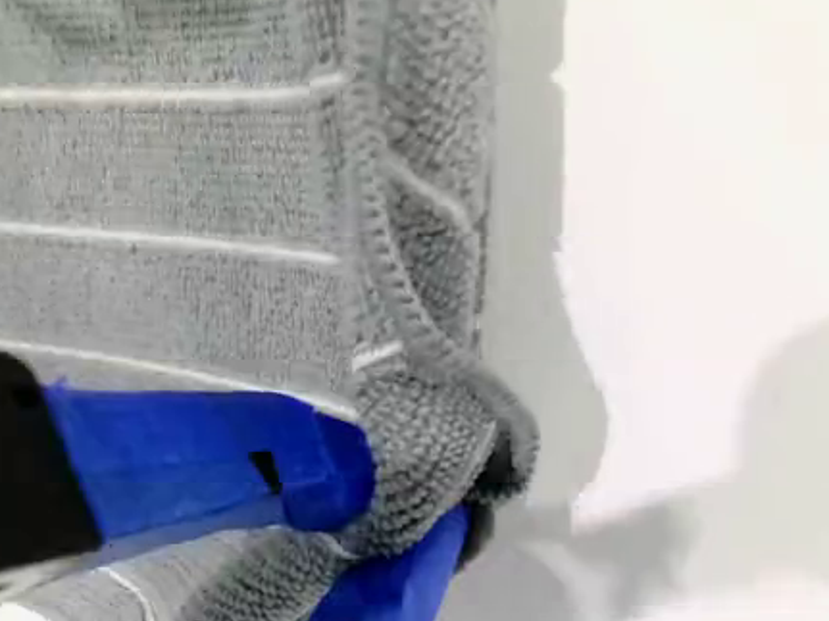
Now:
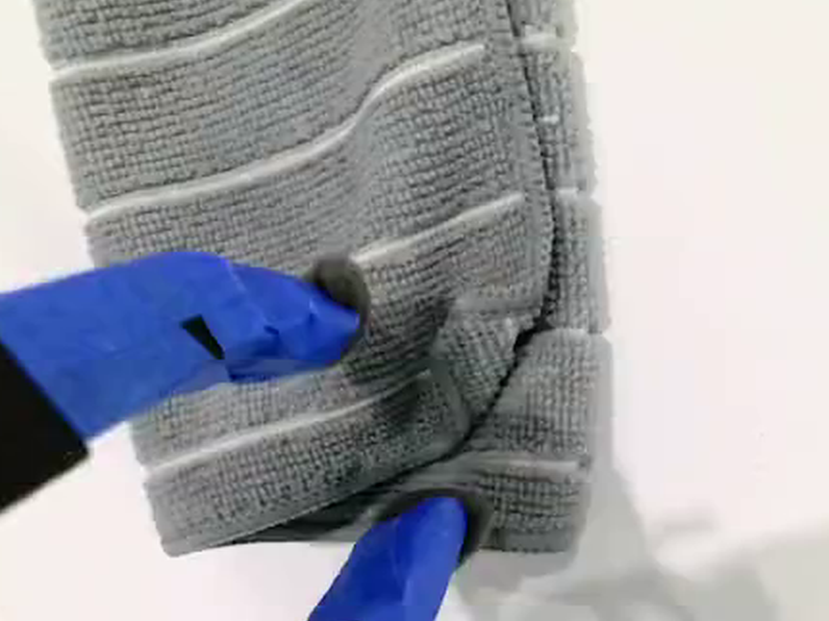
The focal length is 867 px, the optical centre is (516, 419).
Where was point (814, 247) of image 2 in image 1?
[814, 166]
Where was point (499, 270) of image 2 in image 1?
moved
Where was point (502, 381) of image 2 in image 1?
moved
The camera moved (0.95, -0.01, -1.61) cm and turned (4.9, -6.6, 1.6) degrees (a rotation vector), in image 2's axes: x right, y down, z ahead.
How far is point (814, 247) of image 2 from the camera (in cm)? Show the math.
Same point in image 1: (814, 166)
Lens distortion: small
Corrected for the turn = (814, 166) rotated by (-4.9, 6.6, -1.6) degrees = (916, 225)
Shift in x = 916 - 814 = 102 px
Pixels from centre = 916 - 516 = 400 px
Depth = (focal length * move right - pixels from centre * move ahead) / shift = (867 * 0.95 - 400 * (-1.61)) / 102 = (823.65 - (-644)) / 102 = 1467.65 / 102 = 14.4 cm
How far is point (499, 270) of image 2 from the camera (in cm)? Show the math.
Same point in image 1: it moved, so can't triangulate
Depth: about 15.2 cm
